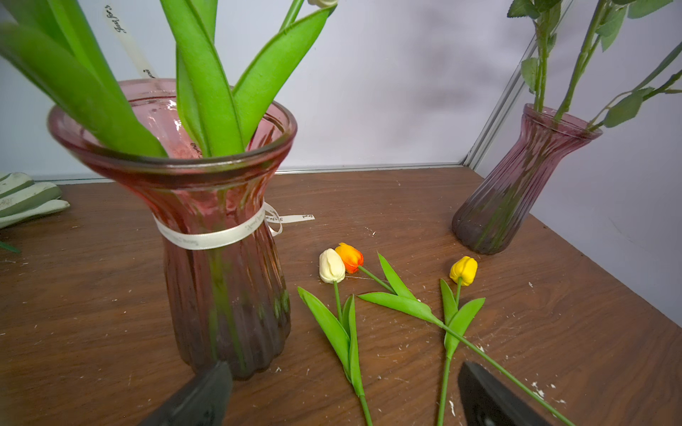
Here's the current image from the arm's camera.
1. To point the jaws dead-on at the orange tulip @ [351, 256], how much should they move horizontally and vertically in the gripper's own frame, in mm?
Move the gripper 15 millimeters to the right and 95 millimeters down.
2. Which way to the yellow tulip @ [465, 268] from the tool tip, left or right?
For the yellow tulip @ [465, 268], it's right.
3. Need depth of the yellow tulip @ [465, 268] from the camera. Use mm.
Close to 363 millimeters.
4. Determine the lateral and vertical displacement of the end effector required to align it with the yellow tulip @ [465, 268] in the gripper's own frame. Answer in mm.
In the end effector's frame, pointing the fingers straight at the yellow tulip @ [465, 268] calls for a shift of 188 millimeters to the right and 124 millimeters down.
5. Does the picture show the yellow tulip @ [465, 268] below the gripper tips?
No.
